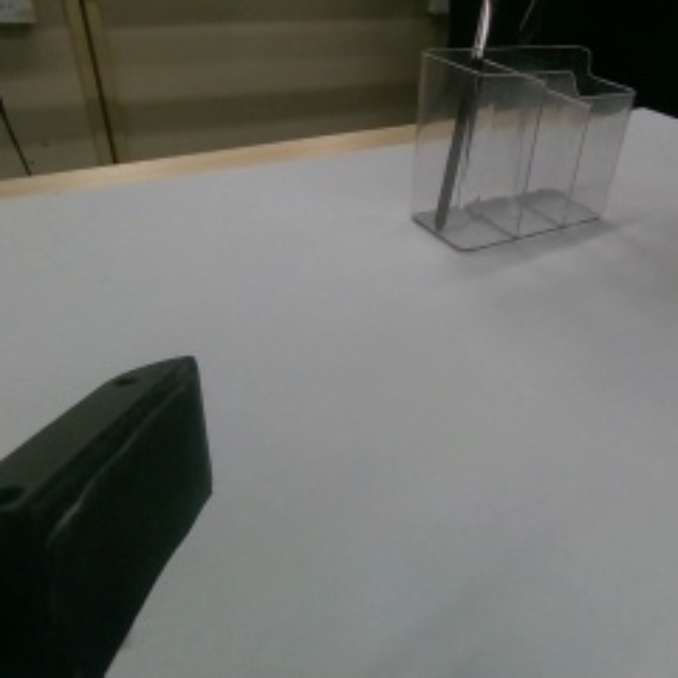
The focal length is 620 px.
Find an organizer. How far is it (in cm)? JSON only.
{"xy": [521, 120], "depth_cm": 32.9}
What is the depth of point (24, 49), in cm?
118.7
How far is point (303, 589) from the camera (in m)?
0.18
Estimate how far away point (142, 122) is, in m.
1.41
